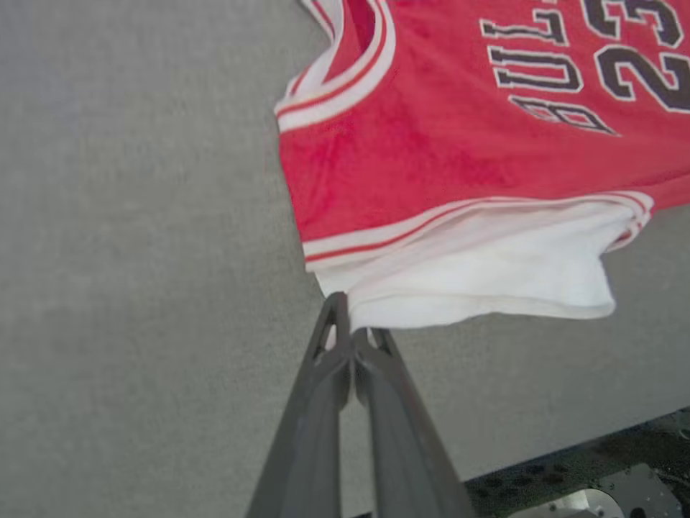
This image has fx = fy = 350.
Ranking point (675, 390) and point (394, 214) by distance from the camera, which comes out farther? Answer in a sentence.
Of point (675, 390) and point (394, 214), the one farther from the camera is point (675, 390).
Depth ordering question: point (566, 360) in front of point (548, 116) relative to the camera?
no
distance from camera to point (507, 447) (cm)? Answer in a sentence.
Point (507, 447) has a depth from the camera of 20.9 cm.
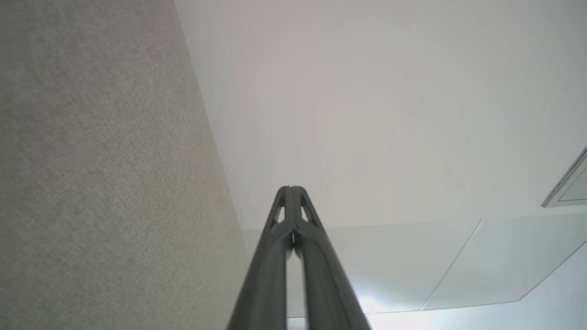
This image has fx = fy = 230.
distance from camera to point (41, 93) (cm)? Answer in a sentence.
Point (41, 93) has a depth from the camera of 12.4 cm.
